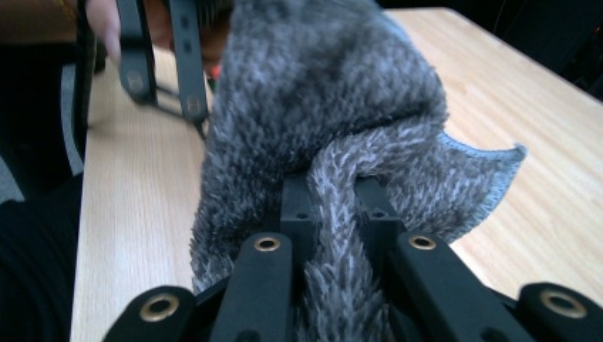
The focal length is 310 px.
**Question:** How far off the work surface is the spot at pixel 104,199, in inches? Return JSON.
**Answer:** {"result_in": 0.0}

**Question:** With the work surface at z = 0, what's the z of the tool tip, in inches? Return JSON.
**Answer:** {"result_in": 4.4}

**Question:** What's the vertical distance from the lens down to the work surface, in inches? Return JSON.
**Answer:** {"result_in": 7.8}

